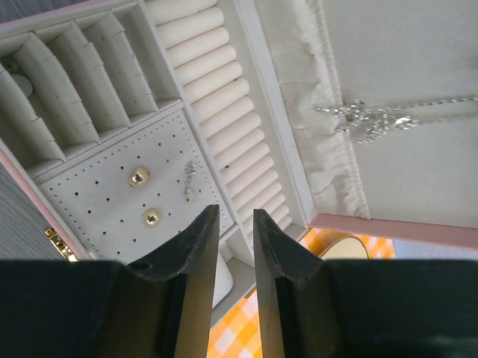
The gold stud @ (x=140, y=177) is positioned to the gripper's left.
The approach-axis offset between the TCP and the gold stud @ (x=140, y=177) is 3.4 cm.
